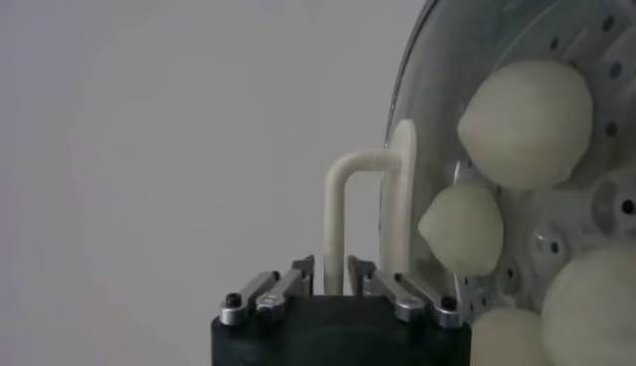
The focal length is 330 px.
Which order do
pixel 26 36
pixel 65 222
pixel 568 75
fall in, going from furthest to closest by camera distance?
pixel 65 222 → pixel 26 36 → pixel 568 75

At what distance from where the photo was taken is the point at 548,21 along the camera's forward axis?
0.20 metres

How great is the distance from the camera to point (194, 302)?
0.58 meters

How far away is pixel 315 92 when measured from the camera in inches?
19.98

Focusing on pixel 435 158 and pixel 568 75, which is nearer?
pixel 568 75

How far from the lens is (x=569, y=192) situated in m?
0.19

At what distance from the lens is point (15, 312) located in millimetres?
563

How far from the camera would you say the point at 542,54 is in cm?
21.0

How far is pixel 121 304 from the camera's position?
1.875 feet

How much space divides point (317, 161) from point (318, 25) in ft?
0.68

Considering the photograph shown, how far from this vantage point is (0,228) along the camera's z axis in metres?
0.54

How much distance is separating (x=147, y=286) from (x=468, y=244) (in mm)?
542

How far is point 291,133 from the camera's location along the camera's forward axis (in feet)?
1.72

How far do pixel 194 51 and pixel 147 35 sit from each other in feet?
0.24

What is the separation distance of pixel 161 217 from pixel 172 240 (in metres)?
0.04

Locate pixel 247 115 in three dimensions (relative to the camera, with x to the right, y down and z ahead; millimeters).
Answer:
(-113, -107, 514)

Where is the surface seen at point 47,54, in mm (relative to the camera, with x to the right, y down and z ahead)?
(-414, -197, 491)

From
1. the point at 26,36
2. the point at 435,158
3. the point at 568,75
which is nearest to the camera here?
the point at 568,75

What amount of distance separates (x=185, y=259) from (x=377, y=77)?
43.8 cm

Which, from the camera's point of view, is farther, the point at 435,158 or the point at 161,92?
the point at 161,92

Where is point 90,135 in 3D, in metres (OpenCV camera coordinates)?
(-0.367, -0.078, 0.519)

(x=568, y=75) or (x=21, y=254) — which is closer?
(x=568, y=75)

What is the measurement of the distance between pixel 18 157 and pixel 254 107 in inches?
15.27
